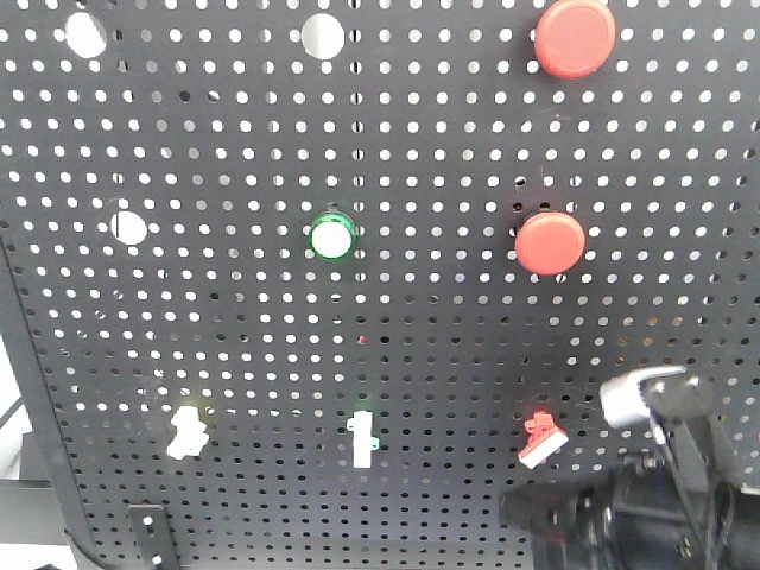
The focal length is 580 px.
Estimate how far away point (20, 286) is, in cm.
38.6
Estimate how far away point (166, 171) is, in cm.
34.5
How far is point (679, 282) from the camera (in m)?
0.37
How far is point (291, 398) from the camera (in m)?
0.42
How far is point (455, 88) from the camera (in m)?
0.32
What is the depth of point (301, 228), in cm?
35.8
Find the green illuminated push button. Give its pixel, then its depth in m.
(333, 235), 0.346 m
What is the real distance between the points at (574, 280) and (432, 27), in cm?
17.5
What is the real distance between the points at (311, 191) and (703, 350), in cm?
28.1
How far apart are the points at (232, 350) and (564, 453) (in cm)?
25.4
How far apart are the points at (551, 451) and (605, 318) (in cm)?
10.3
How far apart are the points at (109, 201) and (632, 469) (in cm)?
35.0
